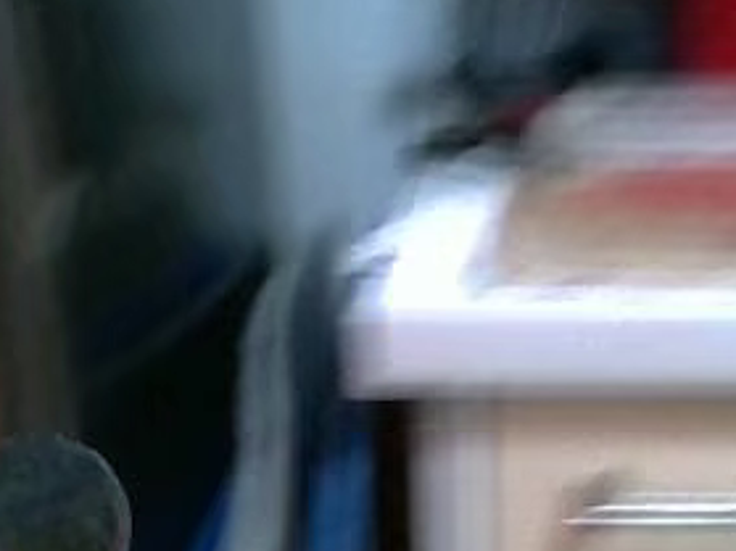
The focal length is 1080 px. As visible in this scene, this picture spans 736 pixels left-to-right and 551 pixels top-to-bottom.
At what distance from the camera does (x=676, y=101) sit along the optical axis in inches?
33.36

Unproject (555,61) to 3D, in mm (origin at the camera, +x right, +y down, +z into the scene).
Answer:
(145, -163, 855)

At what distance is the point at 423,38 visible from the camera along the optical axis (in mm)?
901

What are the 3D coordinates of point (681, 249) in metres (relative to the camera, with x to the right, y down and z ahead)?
(0.149, -0.012, 0.513)

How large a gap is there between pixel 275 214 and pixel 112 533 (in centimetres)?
79.9

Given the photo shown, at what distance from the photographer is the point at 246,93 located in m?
0.813

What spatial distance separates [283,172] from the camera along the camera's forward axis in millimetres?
934

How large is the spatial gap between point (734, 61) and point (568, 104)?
0.131 meters

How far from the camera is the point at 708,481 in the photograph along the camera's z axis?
46.2 centimetres

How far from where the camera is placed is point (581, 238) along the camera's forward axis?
0.524 m

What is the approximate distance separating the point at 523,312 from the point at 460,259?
0.067 meters

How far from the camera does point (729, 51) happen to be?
0.841 metres

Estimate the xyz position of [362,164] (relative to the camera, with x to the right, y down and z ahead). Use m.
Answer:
(-0.004, -0.092, 0.929)

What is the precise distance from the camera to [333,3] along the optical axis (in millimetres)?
898

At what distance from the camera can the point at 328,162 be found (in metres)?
0.929

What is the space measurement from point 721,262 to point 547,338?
103mm
